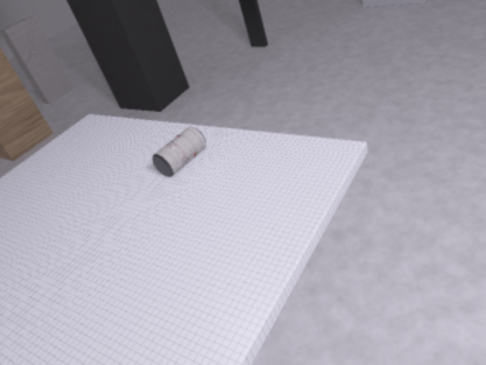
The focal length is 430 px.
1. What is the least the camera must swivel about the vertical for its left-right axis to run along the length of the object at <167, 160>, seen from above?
51°
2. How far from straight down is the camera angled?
53°
